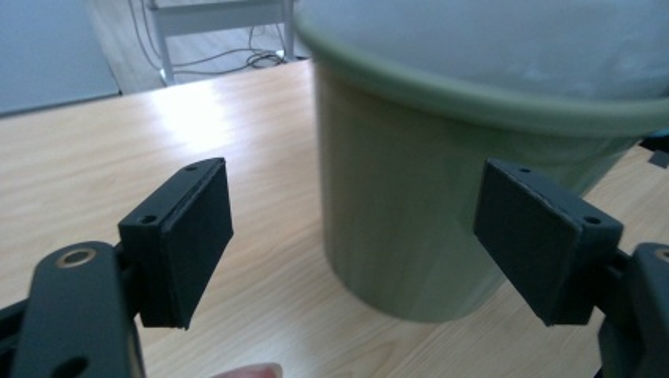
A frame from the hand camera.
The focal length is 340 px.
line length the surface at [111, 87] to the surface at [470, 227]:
190.9 centimetres
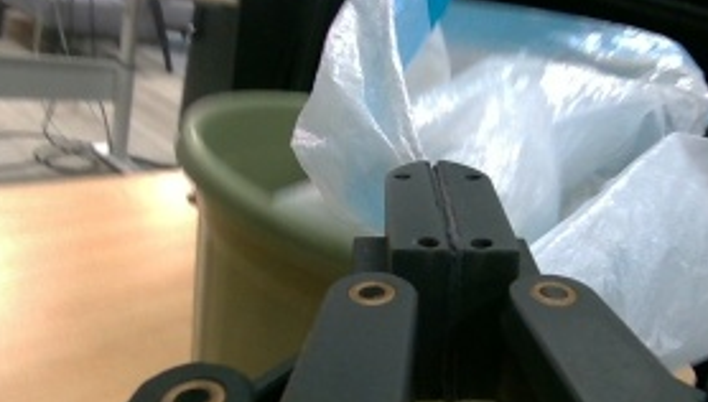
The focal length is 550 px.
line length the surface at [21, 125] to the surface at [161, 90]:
106.9 centimetres
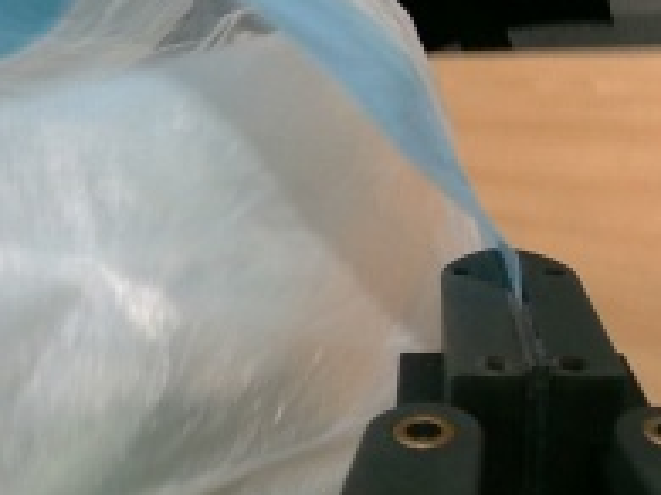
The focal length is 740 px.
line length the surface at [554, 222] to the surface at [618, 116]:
9.4 centimetres
